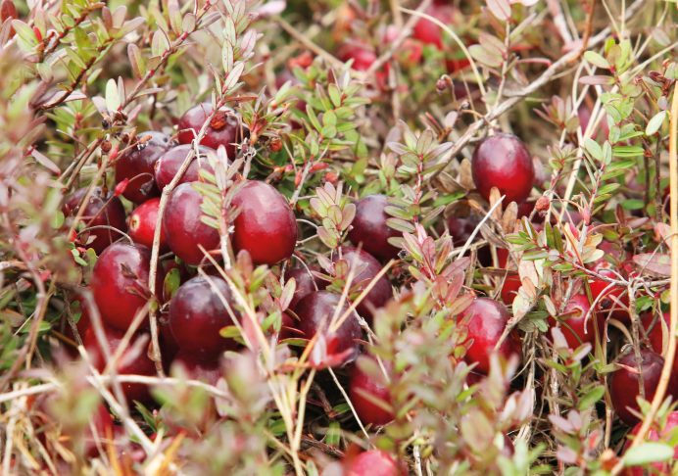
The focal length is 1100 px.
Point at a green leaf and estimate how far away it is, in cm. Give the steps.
Location: (648, 453)
Endpoints: (622, 459), (672, 449)
Span in pixels = sqrt((672 - 622)^2 + (459 - 449)^2) = 51 px
Real span: about 1.0 cm
Distance from the camera = focal length * real span / span in pixels = 1100 * 1.0 / 51 = 21.6 cm
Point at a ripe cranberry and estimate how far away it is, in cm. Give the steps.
Location: (264, 223)
Endpoints: (251, 180), (274, 263)
Span in pixels = sqrt((274 - 251)^2 + (263 - 180)^2) = 86 px
Real span: about 2.0 cm
Distance from the camera = focal length * real span / span in pixels = 1100 * 2.0 / 86 = 25.6 cm
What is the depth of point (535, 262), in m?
0.28
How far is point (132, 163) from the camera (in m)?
0.28
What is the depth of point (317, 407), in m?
0.28
